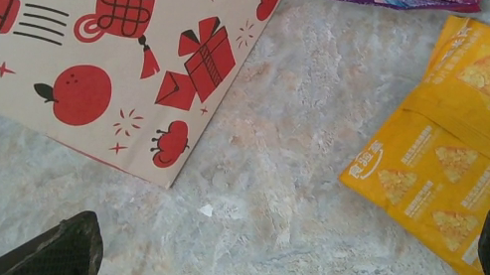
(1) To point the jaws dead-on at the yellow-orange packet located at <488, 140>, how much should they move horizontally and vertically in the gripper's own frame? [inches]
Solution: It's 4.1 inches right and 1.6 inches down in the gripper's frame.
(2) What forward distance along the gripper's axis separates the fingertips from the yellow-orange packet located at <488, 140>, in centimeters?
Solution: That'd be 10.2 centimeters.
